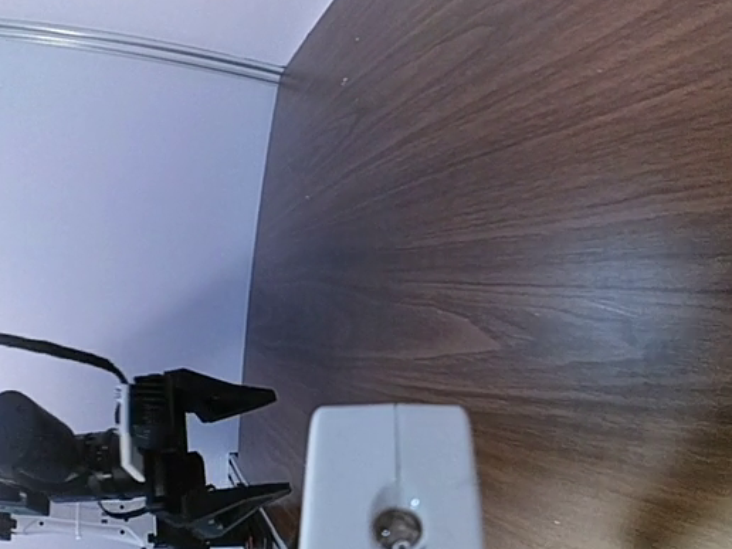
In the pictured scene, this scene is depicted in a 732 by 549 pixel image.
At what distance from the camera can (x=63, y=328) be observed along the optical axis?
709 millimetres

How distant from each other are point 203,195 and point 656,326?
2.580 feet

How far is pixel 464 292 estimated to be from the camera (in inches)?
10.35

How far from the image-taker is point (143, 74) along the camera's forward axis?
2.542 feet

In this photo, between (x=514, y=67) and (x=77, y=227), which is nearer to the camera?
(x=514, y=67)

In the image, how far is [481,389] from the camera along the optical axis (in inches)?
9.39

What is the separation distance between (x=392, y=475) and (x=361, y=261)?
1.064ft

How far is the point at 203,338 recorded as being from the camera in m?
0.807

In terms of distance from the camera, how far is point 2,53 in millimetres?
654

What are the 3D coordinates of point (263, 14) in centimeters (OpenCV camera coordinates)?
(-16.9, -42.0, 69.1)

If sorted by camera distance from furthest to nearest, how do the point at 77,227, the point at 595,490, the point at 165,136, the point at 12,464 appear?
1. the point at 165,136
2. the point at 77,227
3. the point at 12,464
4. the point at 595,490

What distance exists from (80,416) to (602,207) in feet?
2.769

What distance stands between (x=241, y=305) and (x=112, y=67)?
1.674 ft

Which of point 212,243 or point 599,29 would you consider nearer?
point 599,29

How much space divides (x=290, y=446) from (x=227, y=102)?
2.074 ft

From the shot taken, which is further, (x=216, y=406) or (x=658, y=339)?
(x=216, y=406)

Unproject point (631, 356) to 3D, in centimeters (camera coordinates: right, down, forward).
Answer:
(10.0, 3.1, 16.0)

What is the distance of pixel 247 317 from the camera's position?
82.7 centimetres

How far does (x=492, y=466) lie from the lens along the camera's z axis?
0.723ft

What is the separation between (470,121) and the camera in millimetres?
274

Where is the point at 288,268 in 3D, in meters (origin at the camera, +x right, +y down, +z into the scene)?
(-0.095, -0.007, 0.587)

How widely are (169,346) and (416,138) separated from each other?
628mm

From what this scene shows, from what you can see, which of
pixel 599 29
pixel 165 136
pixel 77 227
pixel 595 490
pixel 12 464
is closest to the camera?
pixel 595 490
